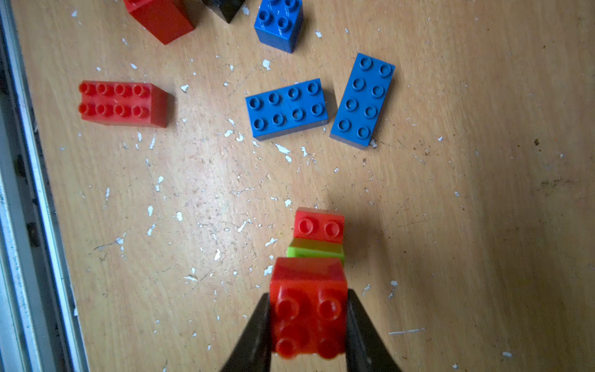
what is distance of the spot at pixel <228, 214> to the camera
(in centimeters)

19.4 cm

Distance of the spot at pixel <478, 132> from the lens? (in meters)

0.179 m

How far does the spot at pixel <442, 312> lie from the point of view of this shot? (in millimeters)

184 mm

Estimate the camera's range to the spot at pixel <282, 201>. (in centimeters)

19.0 cm

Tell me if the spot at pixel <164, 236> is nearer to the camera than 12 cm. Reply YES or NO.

NO

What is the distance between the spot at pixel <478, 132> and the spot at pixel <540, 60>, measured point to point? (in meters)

0.075 m

